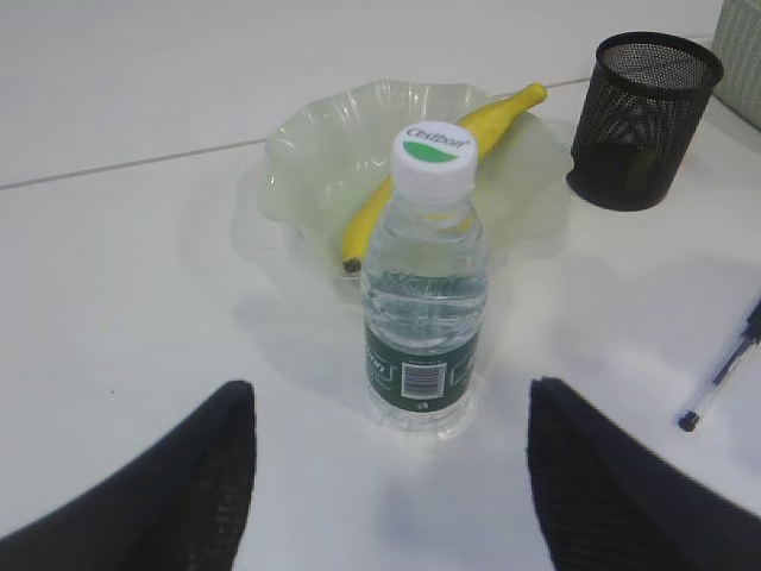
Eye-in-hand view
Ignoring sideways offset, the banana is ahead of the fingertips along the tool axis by 33.9 centimeters.
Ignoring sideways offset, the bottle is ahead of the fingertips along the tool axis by 12.3 centimeters.
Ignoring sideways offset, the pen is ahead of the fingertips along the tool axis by 22.6 centimeters.
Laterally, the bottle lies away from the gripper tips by 1.4 centimeters right.
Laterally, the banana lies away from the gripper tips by 7.6 centimeters right.
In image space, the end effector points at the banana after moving up.
